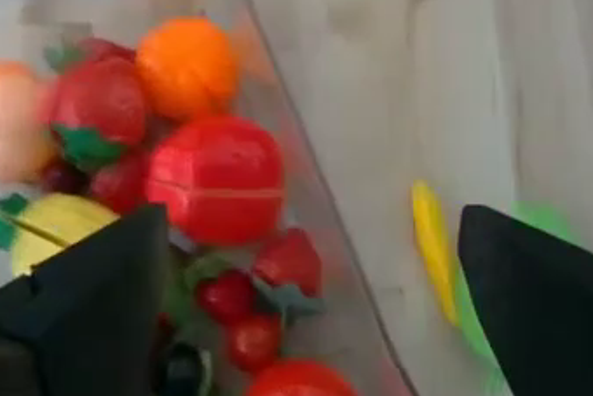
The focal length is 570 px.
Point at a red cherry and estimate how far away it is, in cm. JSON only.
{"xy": [227, 292], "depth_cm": 24.0}
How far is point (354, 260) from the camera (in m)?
0.272
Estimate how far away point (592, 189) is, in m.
0.275
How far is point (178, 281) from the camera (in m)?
0.242
